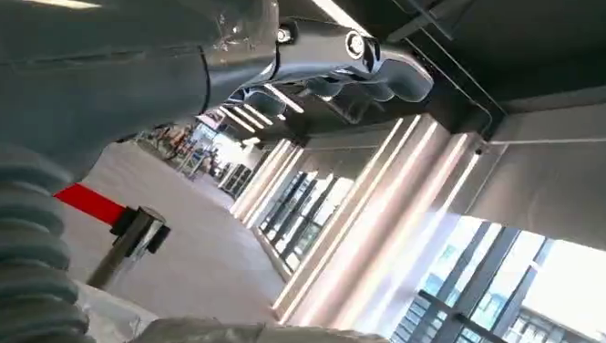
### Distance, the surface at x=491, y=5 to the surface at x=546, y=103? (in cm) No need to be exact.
84 centimeters

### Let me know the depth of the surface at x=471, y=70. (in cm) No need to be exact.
328 centimeters

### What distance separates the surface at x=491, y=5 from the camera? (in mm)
2585 millimeters

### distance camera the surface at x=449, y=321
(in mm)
2782 millimeters

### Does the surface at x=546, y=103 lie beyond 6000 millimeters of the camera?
No

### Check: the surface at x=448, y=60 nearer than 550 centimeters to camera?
Yes

